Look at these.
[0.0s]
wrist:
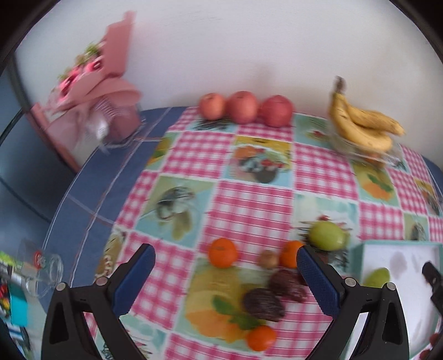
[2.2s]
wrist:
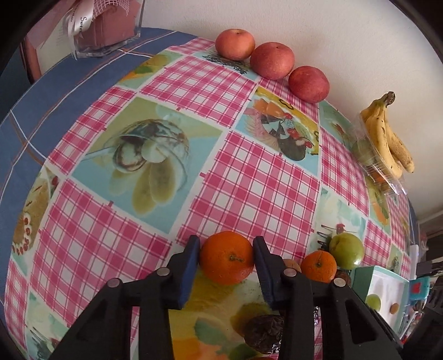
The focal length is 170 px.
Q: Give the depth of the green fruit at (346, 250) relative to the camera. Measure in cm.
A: 13.4
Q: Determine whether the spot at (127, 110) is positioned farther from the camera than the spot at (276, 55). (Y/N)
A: N
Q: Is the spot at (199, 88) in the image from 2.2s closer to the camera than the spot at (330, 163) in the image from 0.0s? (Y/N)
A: Y
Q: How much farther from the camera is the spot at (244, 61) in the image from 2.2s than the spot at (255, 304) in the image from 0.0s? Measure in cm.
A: 9.0
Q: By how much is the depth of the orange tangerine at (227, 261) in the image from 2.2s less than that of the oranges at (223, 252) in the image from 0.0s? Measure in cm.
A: 9.1
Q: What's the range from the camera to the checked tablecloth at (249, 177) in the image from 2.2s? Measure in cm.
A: 15.9
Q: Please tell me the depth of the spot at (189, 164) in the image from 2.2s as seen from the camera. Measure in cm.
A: 14.7
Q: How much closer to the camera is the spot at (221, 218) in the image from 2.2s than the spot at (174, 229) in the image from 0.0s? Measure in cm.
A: 10.8
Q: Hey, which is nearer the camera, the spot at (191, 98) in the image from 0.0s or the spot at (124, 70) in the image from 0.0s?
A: spot at (124, 70) in the image from 0.0s
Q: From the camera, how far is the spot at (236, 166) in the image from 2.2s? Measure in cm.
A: 15.9
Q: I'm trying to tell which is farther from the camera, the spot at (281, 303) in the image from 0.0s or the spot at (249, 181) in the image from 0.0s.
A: spot at (249, 181) in the image from 0.0s
